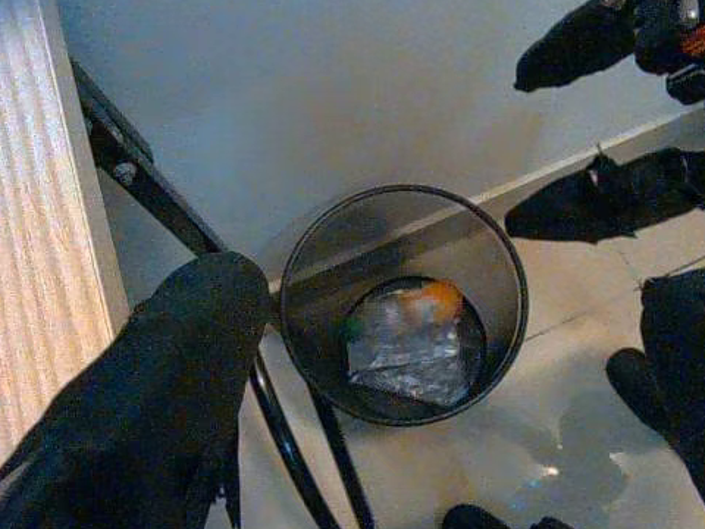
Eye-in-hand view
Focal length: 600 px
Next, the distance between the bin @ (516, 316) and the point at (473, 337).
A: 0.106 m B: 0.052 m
A
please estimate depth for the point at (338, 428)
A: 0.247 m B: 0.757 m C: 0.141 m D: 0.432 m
B
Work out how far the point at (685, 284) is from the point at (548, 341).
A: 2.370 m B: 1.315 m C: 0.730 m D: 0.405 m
C
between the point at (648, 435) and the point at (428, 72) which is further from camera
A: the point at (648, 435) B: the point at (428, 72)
A
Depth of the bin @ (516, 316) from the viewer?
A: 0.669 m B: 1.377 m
A
